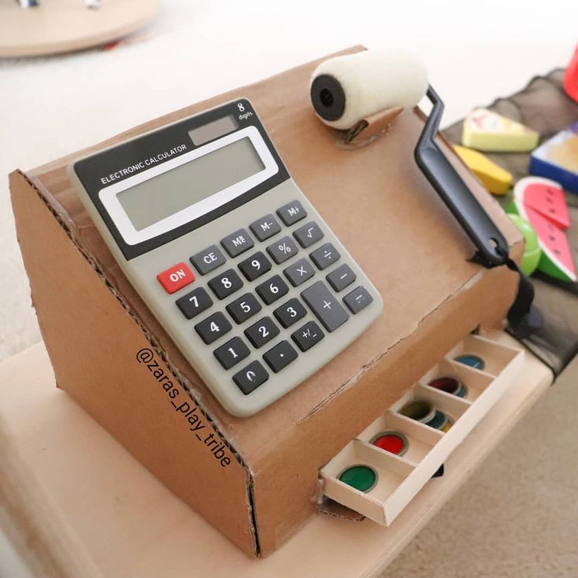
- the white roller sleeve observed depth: 60.3cm
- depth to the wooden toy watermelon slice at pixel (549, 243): 75.3cm
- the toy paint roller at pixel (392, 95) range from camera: 61.2cm
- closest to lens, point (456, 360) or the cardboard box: the cardboard box
